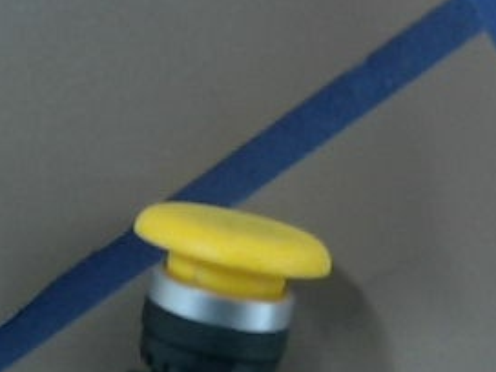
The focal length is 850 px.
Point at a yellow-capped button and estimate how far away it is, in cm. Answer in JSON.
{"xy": [234, 254], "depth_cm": 15.4}
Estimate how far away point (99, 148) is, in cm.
18.6
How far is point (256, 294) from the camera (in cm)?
15.9
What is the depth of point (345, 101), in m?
0.185
